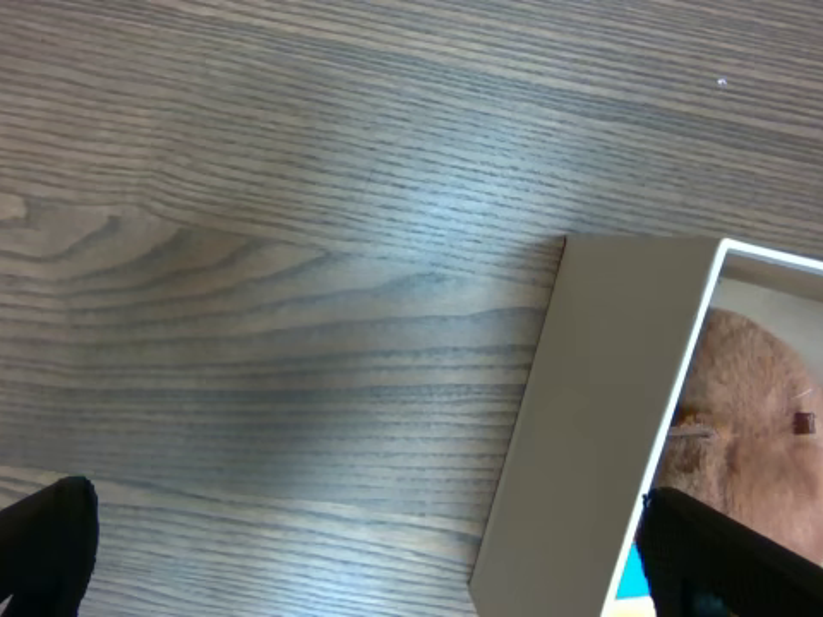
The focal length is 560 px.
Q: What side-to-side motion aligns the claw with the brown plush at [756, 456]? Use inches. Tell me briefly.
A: Roughly 5 in to the right for the brown plush at [756, 456].
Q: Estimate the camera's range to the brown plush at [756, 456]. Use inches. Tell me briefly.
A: That's 7 in.
